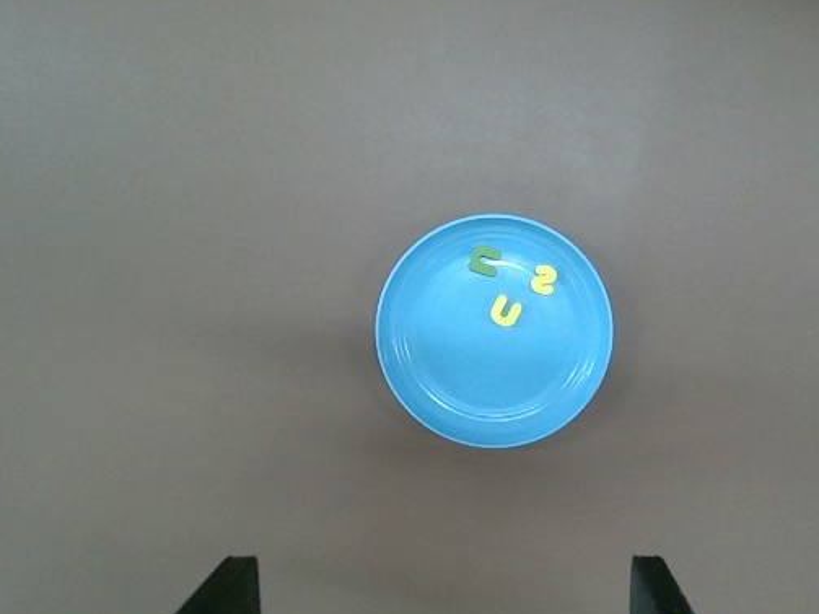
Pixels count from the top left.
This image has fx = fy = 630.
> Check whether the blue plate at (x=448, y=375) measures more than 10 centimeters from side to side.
Yep.
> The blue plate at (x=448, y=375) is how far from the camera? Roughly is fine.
22 inches.
